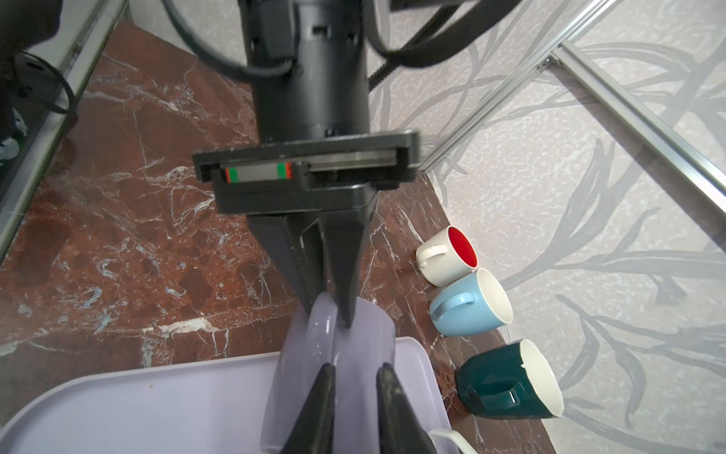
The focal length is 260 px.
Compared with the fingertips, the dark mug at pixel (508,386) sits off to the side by 19.6 cm to the right.
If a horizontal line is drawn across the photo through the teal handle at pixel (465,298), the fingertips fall below it.
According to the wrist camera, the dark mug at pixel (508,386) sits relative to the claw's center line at 22.2 cm down.
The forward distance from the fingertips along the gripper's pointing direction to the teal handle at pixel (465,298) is 21.1 cm.
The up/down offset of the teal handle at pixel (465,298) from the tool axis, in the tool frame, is 15.2 cm down.
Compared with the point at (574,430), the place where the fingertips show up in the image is higher.
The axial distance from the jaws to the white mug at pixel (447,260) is 30.7 cm.
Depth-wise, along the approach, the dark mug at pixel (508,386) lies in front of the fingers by 13.9 cm.
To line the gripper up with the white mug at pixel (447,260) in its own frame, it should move 16.6 cm to the right and 15.7 cm down.
